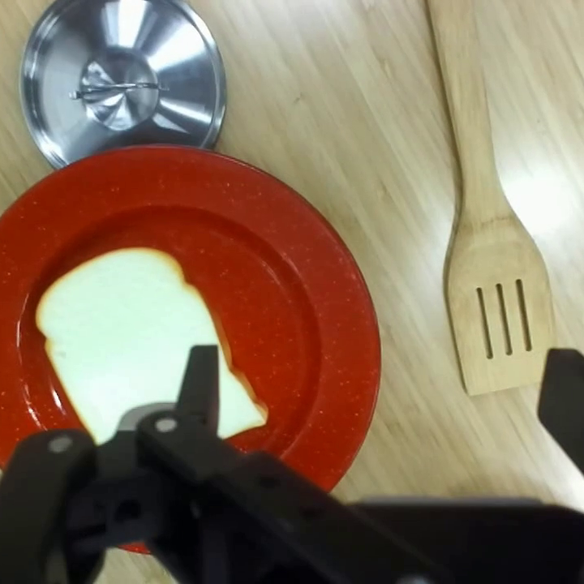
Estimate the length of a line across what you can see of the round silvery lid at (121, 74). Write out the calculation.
Real size ≈ 11.9 cm
Edge pixels: (21, 88), (221, 62)
Size in pixels = √((221 − 21)² + (88 − 62)²) = 202 px
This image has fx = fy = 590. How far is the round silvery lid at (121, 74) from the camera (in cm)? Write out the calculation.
Depth = focal length × real size / size in pixels = 590 × 11.9 / 202 = 34.8 cm
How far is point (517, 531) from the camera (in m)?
0.09
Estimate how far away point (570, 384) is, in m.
0.14
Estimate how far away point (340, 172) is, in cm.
35.6
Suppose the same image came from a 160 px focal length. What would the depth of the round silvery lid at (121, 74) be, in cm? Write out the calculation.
Depth = focal length × real size / size in pixels = 160 × 11.9 / 202 = 9.4 cm
